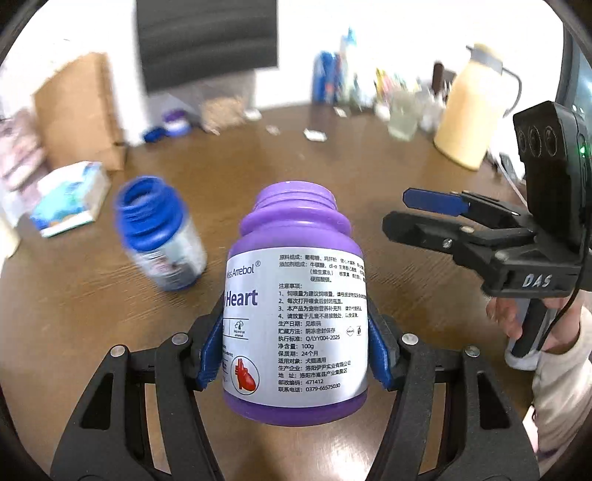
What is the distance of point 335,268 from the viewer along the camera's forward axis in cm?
8.6

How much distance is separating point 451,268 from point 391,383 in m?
0.223

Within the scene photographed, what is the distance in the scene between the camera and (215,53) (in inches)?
11.29

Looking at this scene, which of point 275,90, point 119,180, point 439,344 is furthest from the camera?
point 275,90

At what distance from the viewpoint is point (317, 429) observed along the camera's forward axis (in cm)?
12.4

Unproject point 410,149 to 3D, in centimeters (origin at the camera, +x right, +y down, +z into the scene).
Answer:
(25.0, -18.7, 42.4)

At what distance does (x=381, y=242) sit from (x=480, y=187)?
343 mm

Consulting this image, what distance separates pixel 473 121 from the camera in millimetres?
340

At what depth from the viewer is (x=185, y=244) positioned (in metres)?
0.170

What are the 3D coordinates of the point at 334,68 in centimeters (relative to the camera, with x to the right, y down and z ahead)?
(10.9, -45.6, 49.5)

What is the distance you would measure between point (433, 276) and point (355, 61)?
0.623 m

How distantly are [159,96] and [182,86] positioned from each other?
0.134 meters

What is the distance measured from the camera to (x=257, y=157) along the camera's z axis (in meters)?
0.354

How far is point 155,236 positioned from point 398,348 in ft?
0.528

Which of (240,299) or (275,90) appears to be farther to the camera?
(275,90)

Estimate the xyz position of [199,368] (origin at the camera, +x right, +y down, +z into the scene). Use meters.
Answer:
(-0.035, 0.049, 0.068)

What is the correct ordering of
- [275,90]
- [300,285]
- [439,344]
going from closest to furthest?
1. [300,285]
2. [439,344]
3. [275,90]

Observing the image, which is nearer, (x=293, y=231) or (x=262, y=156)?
(x=293, y=231)

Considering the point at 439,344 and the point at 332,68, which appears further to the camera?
the point at 332,68

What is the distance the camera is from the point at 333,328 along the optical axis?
7.5 cm

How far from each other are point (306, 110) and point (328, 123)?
0.105 metres

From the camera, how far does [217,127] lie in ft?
1.414

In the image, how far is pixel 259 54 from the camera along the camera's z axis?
321 millimetres
